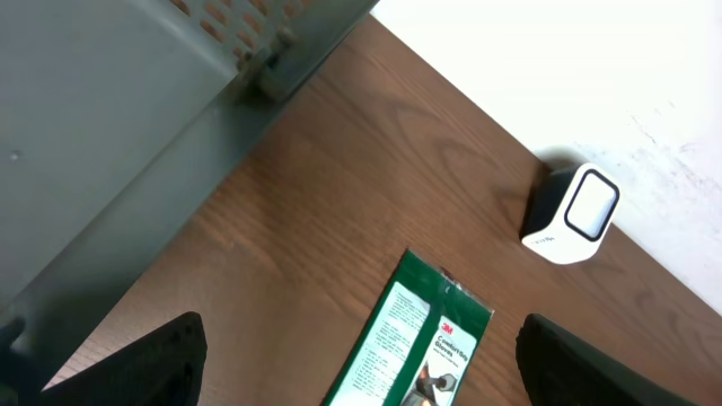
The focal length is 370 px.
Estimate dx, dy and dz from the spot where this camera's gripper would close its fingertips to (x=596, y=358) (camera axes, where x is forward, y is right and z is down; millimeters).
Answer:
(-26, 45, -4)

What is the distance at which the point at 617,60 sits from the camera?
0.40 metres

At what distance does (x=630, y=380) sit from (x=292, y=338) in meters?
0.34

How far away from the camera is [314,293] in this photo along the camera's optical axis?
380 mm

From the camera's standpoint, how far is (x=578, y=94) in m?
0.46

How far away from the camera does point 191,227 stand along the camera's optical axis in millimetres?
344

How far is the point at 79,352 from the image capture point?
0.959 feet

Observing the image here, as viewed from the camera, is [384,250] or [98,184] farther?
[384,250]

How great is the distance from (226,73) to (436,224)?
0.30 metres

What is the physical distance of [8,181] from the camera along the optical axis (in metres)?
0.29

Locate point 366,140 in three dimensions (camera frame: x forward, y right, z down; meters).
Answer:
(0.444, 0.003, -0.077)

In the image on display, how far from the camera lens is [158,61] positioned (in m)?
0.35

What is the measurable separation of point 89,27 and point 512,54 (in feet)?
1.49

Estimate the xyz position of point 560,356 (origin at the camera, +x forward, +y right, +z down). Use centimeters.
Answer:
(7.6, 4.1, 3.2)

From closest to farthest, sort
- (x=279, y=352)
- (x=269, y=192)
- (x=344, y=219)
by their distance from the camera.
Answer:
(x=279, y=352) → (x=269, y=192) → (x=344, y=219)

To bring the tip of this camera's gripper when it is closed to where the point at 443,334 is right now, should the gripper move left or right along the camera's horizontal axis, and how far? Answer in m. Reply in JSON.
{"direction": "right", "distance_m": 0.094}

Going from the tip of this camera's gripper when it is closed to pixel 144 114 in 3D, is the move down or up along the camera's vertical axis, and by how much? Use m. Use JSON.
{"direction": "up", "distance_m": 0.118}

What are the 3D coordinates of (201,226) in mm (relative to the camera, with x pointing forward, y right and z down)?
(348, -154, 21)

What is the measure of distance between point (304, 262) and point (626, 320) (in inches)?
21.16

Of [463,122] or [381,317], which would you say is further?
[463,122]

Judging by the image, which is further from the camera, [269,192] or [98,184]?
[269,192]

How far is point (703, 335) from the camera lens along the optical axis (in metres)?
0.66

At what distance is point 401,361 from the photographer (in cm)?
39.2

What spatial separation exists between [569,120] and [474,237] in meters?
0.20

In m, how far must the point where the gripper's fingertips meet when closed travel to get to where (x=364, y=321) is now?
0.32

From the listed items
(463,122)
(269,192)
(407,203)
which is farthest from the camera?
(463,122)

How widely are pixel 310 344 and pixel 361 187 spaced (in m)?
0.18
